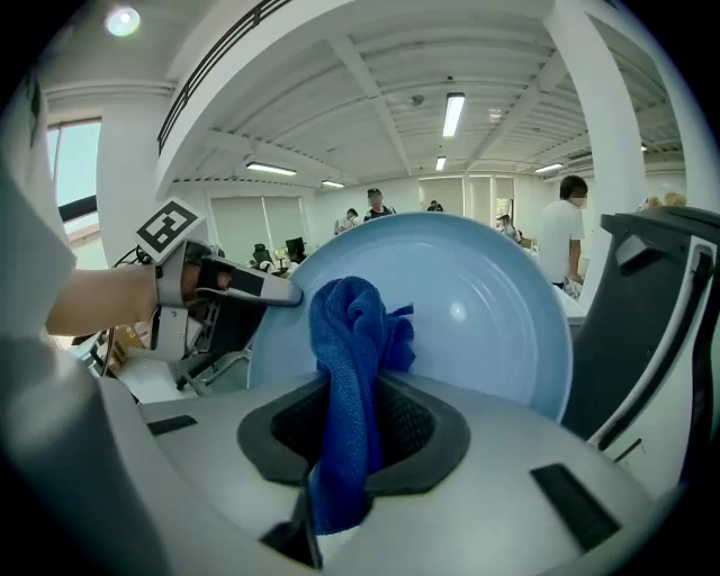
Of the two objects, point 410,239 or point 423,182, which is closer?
point 410,239

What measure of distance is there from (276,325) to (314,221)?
19.610ft

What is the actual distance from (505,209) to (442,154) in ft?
9.855

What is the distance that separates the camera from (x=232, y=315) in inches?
6.21

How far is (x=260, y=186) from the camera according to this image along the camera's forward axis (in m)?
4.078

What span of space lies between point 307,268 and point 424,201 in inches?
225.98

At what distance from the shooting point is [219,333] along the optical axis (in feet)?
0.498

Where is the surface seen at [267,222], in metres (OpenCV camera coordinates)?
(-2.745, -1.915, 4.679)

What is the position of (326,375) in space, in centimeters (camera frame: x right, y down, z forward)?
(-1.7, 5.1, 8.8)

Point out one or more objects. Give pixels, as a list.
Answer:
- cloth (350, 372)
- plate (483, 315)

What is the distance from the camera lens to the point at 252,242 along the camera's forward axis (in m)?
4.310

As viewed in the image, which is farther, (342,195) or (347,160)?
(342,195)

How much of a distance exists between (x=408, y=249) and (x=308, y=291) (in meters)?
0.119

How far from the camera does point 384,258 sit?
17.5 centimetres

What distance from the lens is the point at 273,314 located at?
0.178 metres

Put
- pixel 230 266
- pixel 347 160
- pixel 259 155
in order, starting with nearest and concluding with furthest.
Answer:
pixel 230 266 < pixel 259 155 < pixel 347 160

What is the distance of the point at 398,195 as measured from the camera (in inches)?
195.44

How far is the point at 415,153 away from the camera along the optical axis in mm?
3360
